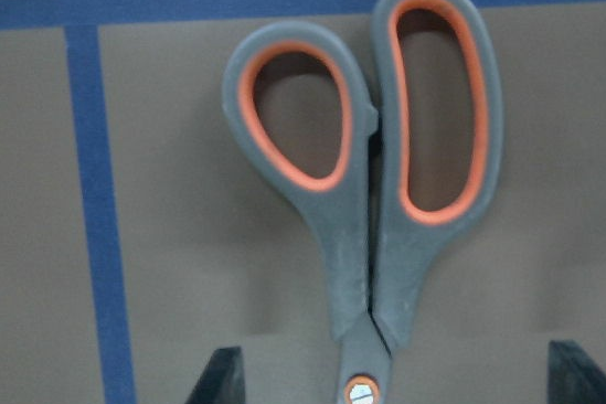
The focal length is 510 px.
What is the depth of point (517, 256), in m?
0.159
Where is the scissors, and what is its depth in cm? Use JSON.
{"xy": [372, 307], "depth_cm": 15.1}
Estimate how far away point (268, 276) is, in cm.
15.9
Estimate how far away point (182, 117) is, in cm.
15.5
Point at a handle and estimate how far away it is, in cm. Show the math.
Location: (414, 233)
Edges: (385, 163), (499, 162)
Apparent span = √((499 − 385)² + (163 − 162)²) = 114 px
Actual span ≈ 3.4 cm
Distance = focal length × actual span / apparent span = 510 × 3.4 / 114 = 15.2 cm
